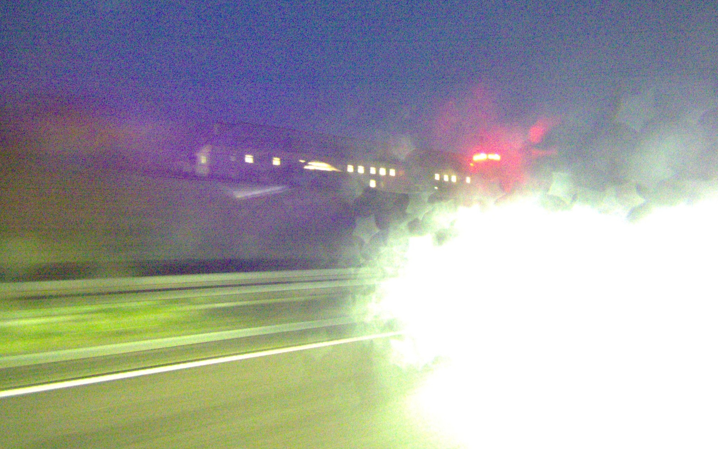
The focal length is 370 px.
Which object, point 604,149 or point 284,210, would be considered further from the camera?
point 604,149

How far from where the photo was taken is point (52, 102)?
5225 millimetres

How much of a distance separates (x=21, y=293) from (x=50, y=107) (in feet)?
8.12

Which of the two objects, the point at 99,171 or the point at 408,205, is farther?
the point at 408,205

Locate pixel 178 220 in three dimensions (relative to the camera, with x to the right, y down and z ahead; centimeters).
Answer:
(-287, -6, 595)

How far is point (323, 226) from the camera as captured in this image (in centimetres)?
722

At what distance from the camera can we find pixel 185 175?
597 centimetres

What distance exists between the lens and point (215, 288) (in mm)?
5249

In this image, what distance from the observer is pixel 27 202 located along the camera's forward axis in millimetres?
5024

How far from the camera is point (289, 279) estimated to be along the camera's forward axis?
239 inches

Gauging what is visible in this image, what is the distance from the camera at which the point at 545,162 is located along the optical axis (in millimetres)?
22560

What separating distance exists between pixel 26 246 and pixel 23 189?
29.2 inches

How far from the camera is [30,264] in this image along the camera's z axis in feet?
16.6

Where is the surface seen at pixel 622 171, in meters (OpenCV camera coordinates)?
(8.96, -1.74, 12.64)

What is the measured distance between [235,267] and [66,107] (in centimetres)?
322

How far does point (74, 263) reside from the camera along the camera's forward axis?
208 inches

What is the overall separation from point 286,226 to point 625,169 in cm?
1209

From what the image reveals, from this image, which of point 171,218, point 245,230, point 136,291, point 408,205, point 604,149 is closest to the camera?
point 136,291

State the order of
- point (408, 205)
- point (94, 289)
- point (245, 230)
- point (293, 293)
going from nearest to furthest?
point (94, 289) < point (245, 230) < point (293, 293) < point (408, 205)

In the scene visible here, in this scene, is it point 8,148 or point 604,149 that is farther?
point 604,149

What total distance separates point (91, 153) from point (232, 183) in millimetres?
1996

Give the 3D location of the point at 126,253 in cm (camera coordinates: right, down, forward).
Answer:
(-347, 41, 560)

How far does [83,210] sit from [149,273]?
1213mm
